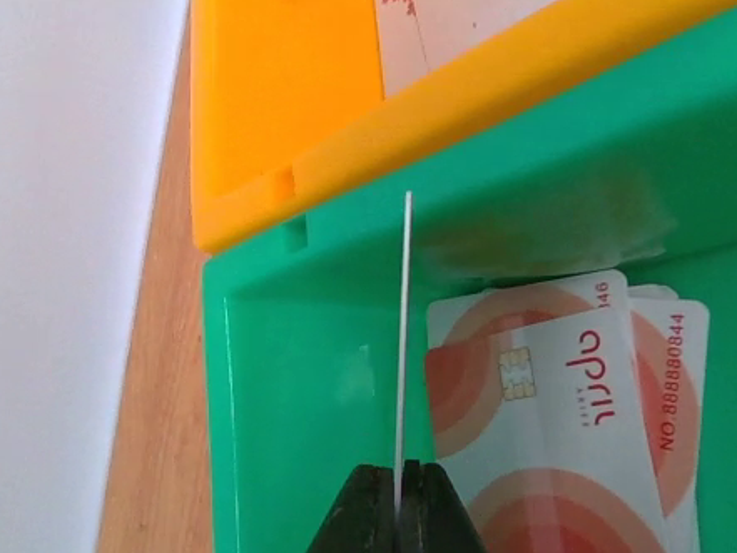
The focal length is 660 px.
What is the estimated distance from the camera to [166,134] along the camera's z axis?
1.115ft

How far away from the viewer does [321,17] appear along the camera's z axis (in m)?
0.179

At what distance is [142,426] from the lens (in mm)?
328

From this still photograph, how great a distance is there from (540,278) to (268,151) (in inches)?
2.76

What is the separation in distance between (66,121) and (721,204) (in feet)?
1.039

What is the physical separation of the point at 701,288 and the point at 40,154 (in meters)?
0.308

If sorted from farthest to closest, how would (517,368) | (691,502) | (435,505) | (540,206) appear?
(517,368) → (691,502) → (540,206) → (435,505)

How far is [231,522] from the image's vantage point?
0.434 ft

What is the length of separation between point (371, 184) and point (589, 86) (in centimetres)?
4.0

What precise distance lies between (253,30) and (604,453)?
0.127 meters

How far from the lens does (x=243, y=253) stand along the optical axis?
137 millimetres

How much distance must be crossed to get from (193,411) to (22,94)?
0.174m

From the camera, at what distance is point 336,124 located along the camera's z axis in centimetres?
17.4

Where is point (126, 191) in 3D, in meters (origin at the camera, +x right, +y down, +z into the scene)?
(-0.131, -0.046, 0.359)

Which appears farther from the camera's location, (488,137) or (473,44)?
(473,44)

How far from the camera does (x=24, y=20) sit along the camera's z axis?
0.313 metres

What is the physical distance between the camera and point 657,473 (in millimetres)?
124

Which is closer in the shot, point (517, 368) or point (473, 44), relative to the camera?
point (517, 368)

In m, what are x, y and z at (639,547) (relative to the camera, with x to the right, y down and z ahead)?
(0.053, 0.053, 0.125)

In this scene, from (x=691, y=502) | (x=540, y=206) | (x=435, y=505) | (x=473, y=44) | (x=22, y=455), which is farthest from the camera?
(x=22, y=455)

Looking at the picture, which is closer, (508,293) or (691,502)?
(691,502)

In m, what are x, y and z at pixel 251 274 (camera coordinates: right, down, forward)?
(-0.024, 0.000, 0.135)

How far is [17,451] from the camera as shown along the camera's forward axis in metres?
0.345
